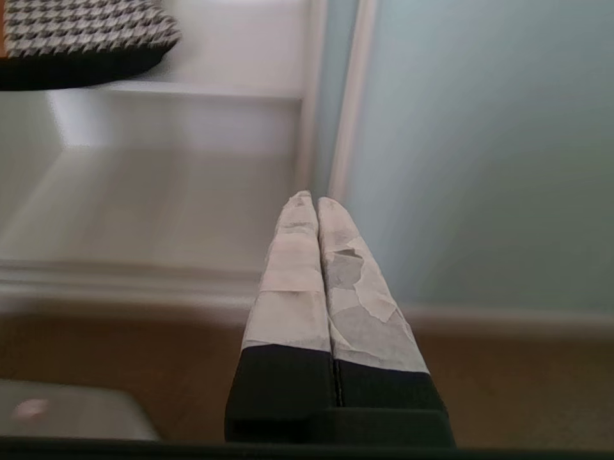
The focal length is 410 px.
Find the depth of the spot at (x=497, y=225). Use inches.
Roughly 28.9 in

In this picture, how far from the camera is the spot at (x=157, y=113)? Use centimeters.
Roughly 112.5 cm

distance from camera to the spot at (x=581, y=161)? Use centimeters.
Roughly 64.6 cm

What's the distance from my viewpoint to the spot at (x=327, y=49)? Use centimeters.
Roughly 54.8 cm

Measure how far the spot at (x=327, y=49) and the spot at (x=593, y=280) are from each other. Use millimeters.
Roughly 686 mm

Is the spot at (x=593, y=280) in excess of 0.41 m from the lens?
Yes

